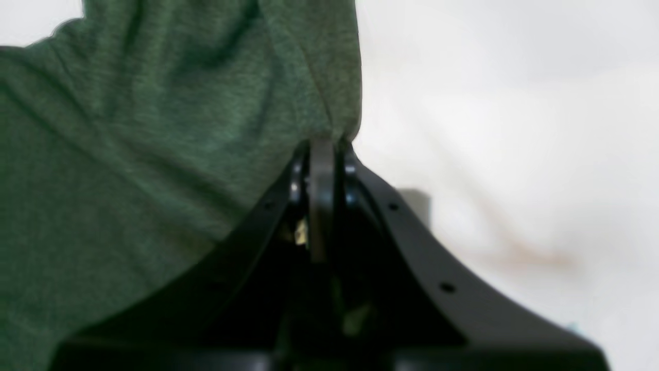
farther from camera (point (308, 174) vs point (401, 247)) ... point (308, 174)
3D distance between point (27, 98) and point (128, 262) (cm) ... 10
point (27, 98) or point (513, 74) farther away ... point (27, 98)
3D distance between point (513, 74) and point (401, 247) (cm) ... 10
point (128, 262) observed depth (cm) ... 14
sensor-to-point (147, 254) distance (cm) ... 14
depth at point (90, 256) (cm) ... 14
